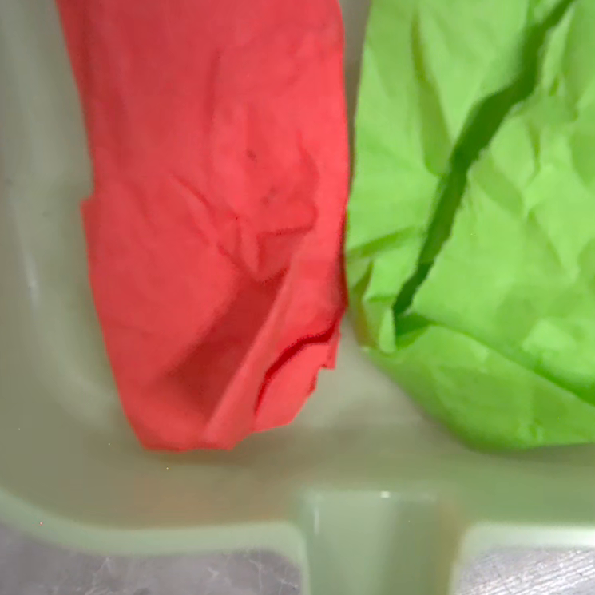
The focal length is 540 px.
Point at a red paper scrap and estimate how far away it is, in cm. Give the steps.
Pixel: (200, 17)
Opposite edges: (92, 162), (345, 119)
Size in pixels = √((345 - 92)² + (162 - 119)²) = 257 px
Actual size ≈ 3.7 cm
Depth = focal length · actual size / size in pixels = 540 · 3.7 / 257 = 7.8 cm
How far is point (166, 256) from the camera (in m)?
0.079
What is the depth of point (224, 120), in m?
0.077
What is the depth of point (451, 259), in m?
0.074
